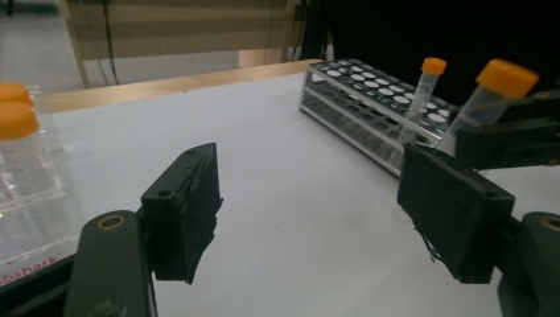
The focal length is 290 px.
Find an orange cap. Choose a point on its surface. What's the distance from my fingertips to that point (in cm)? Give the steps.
Where the fingertips would meet: pixel (303, 177), depth ≈ 11.4 cm
Orange cap: pixel (505, 77), depth ≈ 12.8 cm
Forward = object depth − fingertip depth = 12.8 − 11.4 = 1.4 cm
Right of the fingertips ≈ 9.2 cm
Down from the fingertips ≈ -4.4 cm
Total distance = √(forward² + right² + down²) = √(1.4² + 9.2² + (-4.4)²) = 10.3 cm
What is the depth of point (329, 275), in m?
0.228
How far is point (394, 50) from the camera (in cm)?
119.8
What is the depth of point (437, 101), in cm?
35.8
